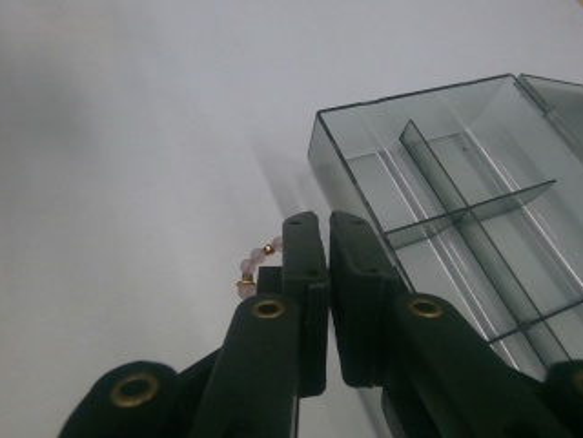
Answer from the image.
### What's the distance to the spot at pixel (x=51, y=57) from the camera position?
About 24.1 centimeters.

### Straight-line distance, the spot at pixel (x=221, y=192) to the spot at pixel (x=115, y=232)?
About 5.6 centimeters.

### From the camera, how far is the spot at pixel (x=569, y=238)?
About 21.6 centimeters.

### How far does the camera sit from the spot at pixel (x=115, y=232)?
About 19.1 centimeters.

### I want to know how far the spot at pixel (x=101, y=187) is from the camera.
About 20.2 centimeters.

